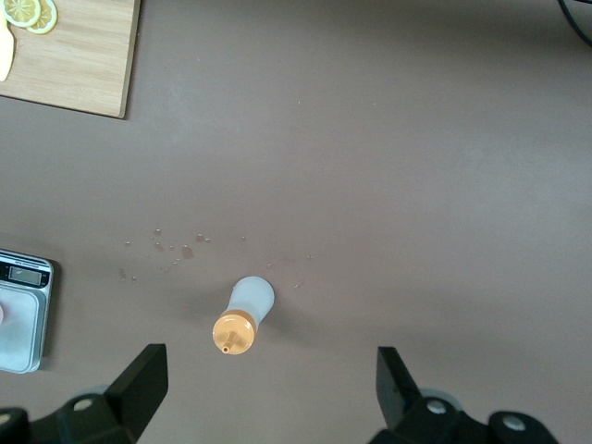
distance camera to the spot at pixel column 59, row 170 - 24 inches.
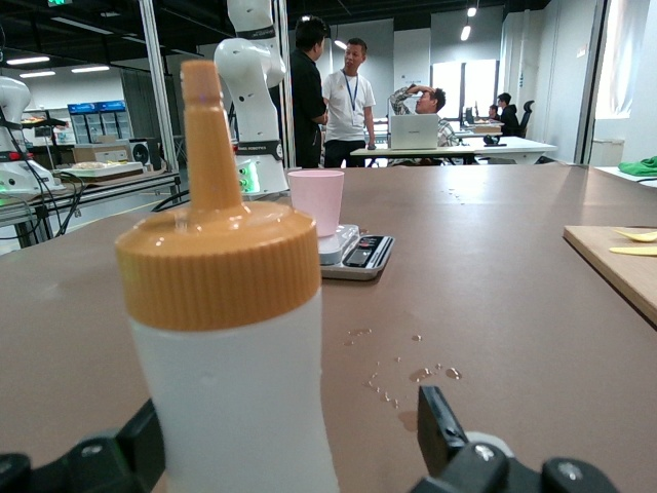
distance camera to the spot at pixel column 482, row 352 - 13 inches.
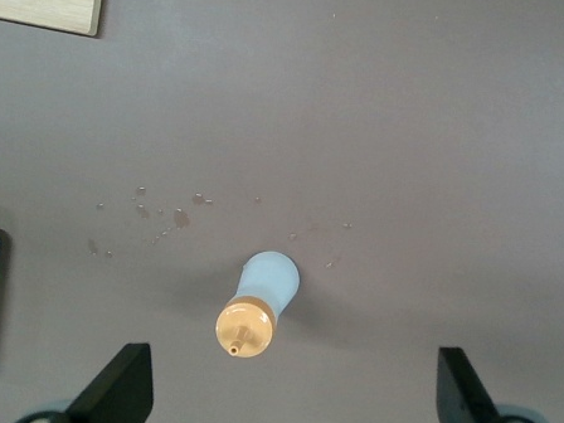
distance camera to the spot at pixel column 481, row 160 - 22 inches.
